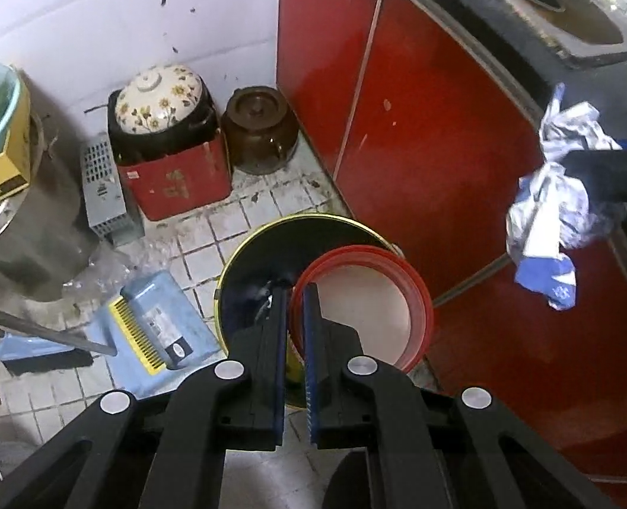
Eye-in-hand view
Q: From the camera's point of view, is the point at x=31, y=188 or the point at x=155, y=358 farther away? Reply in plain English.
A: Between the point at x=31, y=188 and the point at x=155, y=358, the one that lies farther from the camera is the point at x=155, y=358.
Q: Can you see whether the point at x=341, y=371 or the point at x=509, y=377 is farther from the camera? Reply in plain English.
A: As for the point at x=341, y=371 and the point at x=509, y=377, the farther away is the point at x=509, y=377.
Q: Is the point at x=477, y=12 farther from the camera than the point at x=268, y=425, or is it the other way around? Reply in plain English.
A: Out of the point at x=477, y=12 and the point at x=268, y=425, the one further from the camera is the point at x=477, y=12.
